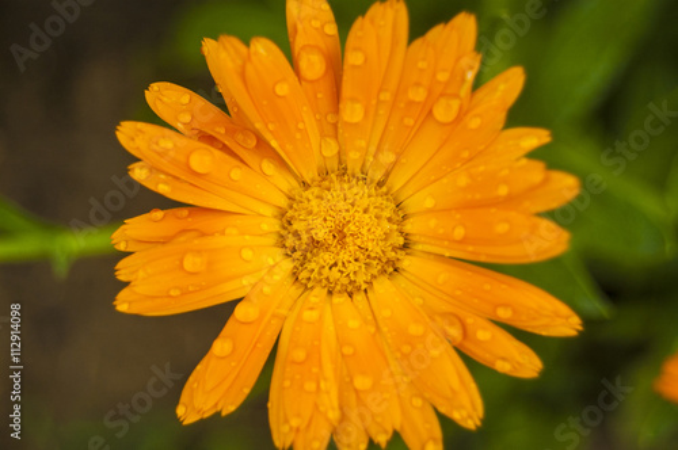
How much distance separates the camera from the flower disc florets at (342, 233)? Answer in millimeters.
Around 132 mm.
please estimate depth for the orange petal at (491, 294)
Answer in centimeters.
Around 11.8 cm.
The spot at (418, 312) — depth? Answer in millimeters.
Around 126 mm.
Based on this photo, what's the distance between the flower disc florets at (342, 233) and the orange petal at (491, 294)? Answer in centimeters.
Around 2.4 cm.
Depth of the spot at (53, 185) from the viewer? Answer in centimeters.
Around 18.2 cm.
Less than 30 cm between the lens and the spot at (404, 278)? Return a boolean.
True
